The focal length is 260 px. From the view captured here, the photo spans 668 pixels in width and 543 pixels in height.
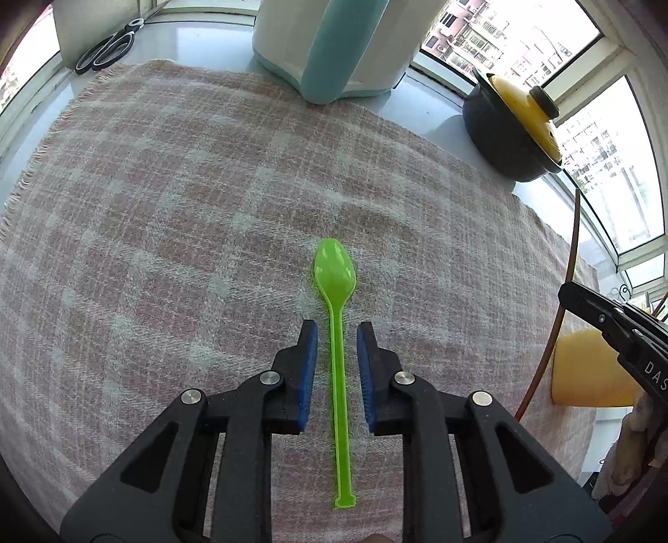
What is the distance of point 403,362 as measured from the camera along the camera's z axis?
0.494ft

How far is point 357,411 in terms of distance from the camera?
13.2 centimetres

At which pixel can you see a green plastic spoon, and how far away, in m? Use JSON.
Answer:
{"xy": [336, 334], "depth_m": 0.139}

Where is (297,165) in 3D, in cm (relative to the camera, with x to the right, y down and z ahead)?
(-2.6, -6.7, 16.6)

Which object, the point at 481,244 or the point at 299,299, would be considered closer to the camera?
the point at 299,299

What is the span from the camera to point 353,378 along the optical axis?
0.138 m

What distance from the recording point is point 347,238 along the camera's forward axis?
0.534 ft

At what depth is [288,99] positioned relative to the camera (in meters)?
0.184

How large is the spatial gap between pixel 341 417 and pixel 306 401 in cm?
7.0

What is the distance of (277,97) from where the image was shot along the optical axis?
18.1 centimetres

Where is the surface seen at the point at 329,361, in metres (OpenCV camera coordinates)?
(-0.003, 0.054, 0.136)

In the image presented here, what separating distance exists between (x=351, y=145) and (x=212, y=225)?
0.398 feet

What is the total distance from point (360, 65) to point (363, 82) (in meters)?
0.027

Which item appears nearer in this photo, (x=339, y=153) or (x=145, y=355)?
(x=145, y=355)

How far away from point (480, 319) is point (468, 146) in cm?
21.1

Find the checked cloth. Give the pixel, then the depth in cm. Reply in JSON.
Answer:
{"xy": [166, 208], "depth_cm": 12.8}

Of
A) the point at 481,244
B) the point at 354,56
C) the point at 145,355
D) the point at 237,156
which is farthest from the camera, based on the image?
the point at 481,244

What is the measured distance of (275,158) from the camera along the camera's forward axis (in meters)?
0.163

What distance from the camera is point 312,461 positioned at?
114mm
